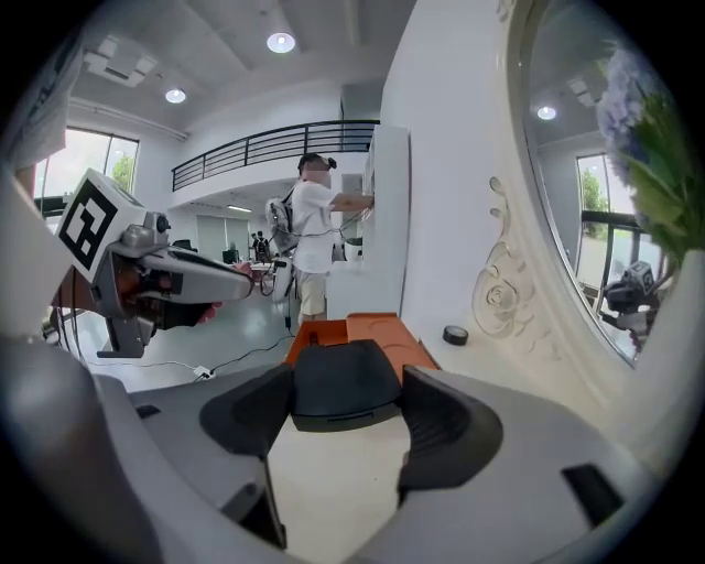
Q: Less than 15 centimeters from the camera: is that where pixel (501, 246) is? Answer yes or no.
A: no
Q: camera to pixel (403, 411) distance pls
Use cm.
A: 8.3 centimeters
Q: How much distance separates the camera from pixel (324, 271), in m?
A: 1.232 meters
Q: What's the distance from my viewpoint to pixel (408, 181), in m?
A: 1.020 meters
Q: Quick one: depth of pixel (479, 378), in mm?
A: 191 millimeters
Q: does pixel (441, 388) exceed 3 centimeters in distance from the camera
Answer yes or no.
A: yes
